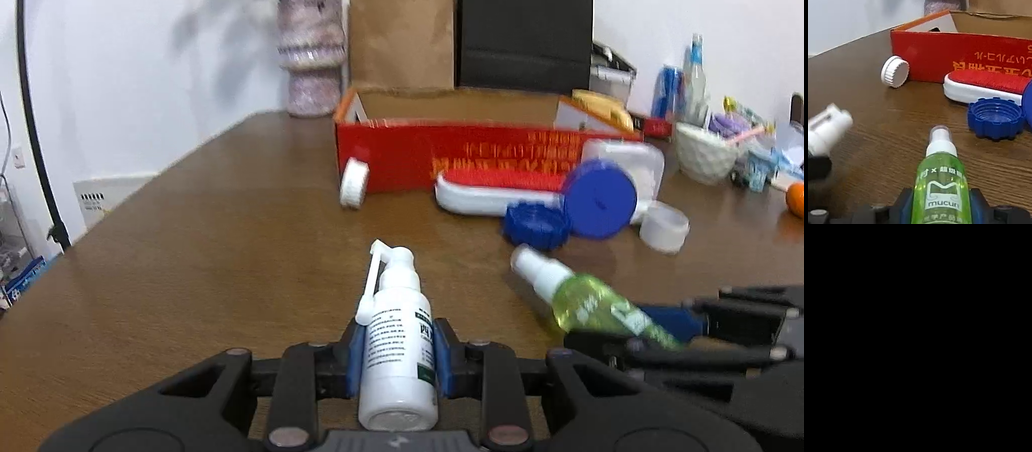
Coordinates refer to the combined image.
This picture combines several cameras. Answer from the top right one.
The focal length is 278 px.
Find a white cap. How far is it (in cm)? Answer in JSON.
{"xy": [895, 71], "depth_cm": 33.4}
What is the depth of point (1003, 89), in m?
0.276
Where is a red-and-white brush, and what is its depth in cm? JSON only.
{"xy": [985, 84], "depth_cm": 28.3}
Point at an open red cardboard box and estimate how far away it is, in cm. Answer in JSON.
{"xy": [996, 55], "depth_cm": 31.3}
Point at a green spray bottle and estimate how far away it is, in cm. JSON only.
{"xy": [943, 203], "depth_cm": 12.4}
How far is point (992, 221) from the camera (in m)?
0.099
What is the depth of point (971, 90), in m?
0.286
